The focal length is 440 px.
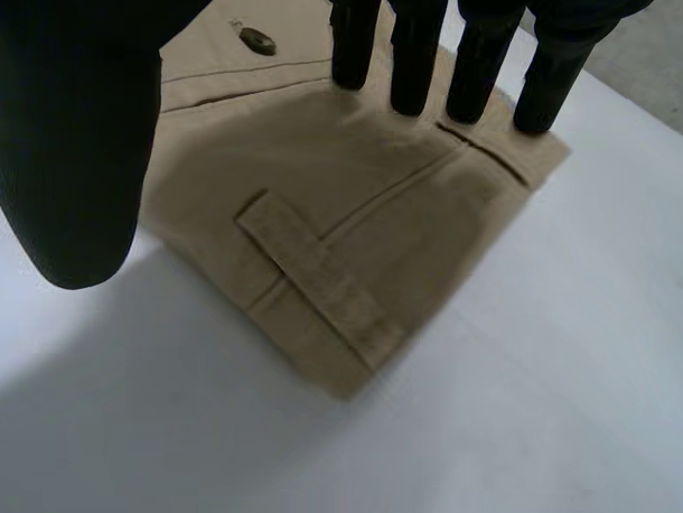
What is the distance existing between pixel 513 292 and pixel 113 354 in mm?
167

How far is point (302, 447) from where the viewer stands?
12.4 cm

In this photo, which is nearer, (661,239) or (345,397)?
(345,397)

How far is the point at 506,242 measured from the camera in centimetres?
22.5

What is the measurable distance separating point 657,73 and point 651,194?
283 mm

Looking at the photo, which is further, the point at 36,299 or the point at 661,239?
the point at 661,239

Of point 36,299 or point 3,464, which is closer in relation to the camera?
point 3,464

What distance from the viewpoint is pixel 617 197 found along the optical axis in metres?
0.327

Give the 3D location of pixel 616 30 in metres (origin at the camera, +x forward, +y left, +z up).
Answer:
(0.540, -0.339, 0.278)

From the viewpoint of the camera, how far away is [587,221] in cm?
28.2

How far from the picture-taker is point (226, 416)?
121 mm

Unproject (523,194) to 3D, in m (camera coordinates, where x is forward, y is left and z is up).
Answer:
(0.252, -0.104, 0.036)

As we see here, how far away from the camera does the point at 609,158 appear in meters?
0.376

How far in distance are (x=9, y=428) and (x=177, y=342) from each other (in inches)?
1.68

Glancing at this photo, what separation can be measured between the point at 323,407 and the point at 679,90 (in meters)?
0.632

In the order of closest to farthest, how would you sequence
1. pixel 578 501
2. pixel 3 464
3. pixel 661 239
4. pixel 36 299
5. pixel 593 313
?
pixel 3 464
pixel 36 299
pixel 578 501
pixel 593 313
pixel 661 239

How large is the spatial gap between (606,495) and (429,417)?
0.070 m

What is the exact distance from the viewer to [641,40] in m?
0.532

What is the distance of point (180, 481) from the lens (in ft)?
0.350

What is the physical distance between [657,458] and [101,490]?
0.196 m

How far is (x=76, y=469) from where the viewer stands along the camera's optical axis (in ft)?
0.327

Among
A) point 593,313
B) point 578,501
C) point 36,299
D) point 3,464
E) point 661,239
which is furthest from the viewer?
point 661,239

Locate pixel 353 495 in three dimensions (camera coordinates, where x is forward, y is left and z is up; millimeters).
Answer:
(121, -3, -65)
